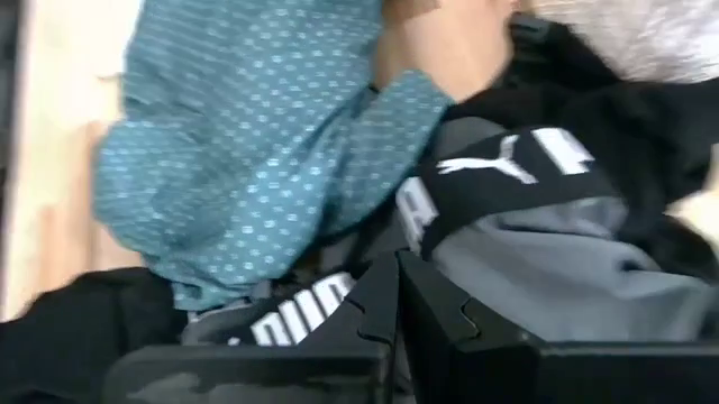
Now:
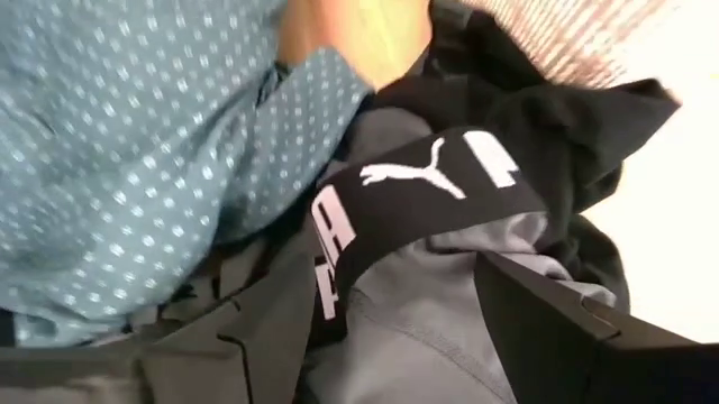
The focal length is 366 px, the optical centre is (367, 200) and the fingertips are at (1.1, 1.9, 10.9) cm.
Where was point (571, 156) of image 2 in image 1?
[652, 148]
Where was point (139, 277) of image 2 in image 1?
[262, 254]
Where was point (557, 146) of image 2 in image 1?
[637, 139]
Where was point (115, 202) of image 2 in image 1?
[247, 193]
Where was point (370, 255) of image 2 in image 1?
[446, 228]
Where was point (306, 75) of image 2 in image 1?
[394, 94]
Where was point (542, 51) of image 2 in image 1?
[618, 52]
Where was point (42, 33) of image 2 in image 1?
[201, 74]
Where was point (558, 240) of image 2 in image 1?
[646, 232]
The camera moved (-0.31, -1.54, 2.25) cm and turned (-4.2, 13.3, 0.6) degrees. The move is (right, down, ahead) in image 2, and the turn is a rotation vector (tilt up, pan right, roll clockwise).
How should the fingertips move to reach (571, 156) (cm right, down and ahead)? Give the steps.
Same point in image 1: (652, 148)
Lens distortion: small
With the camera's turn undone = (652, 148) rotated by (4.2, -13.3, -0.6) degrees = (536, 127)
Parallax in x = 536 - 571 = -35 px
Pixels from centre = 536 - 367 = 169 px
Depth = (focal length * move right - pixels from centre * move ahead) / parallax = (366 * (-0.31) - 169 * 2.25) / (-35) = (-113.46 - 380.25) / (-35) = -493.71 / (-35) = 14.1 cm
Right of the camera = (x - centre x) * depth / focal length = (571 - 367) * 14.1 / 366 = 7.9 cm
Down from the camera = (y - centre y) * depth / focal length = (156 - 200) * 14.1 / 366 = -1.7 cm
From the fingertips = (right, down, depth) - fingertips = (7.9, -1.7, 14.1) - (1.1, 1.9, 10.9) = (6.8, -3.6, 3.2) cm
Between the fingers? no
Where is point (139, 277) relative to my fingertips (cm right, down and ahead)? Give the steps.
Same point in image 1: (262, 254)
Lens distortion: small
With the camera's turn undone = (262, 254) rotated by (4.2, -13.3, -0.6) degrees = (163, 232)
Parallax in y = 232 - 277 = -45 px
Pixels from centre = 232 - 200 = 32 px
Depth = (focal length * move down - pixels from centre * move ahead) / parallax = (366 * (-1.54) - 32 * 2.25) / (-45) = (-563.64 - 72) / (-45) = -635.64 / (-45) = 14.1 cm
Right of the camera = (x - centre x) * depth / focal length = (139 - 367) * 14.1 / 366 = -8.8 cm
Down from the camera = (y - centre y) * depth / focal length = (277 - 200) * 14.1 / 366 = 3.0 cm
From the fingertips = (right, down, depth) - fingertips = (-8.8, 3.0, 14.1) - (1.1, 1.9, 10.9) = (-9.9, 1.1, 3.2) cm
Between the fingers? no
